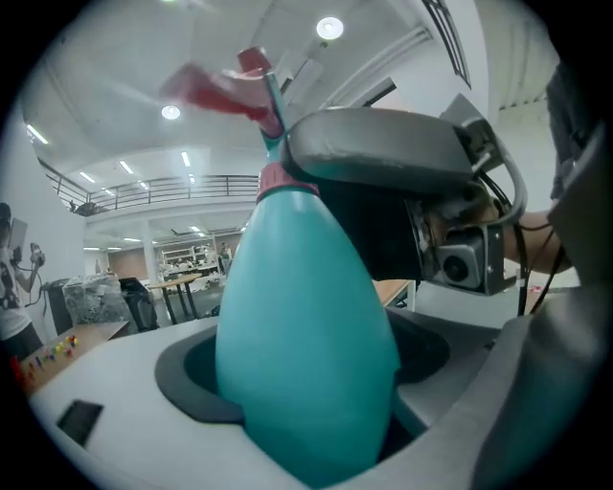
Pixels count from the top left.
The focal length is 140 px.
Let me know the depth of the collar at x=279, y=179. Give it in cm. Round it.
7 cm
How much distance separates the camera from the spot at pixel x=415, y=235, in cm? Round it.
7 cm
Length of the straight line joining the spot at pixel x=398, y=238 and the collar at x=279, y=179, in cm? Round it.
8 cm
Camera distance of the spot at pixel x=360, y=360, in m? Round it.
0.04 m
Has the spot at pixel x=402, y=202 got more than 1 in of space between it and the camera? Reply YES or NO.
YES
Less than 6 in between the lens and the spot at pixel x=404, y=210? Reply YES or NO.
YES
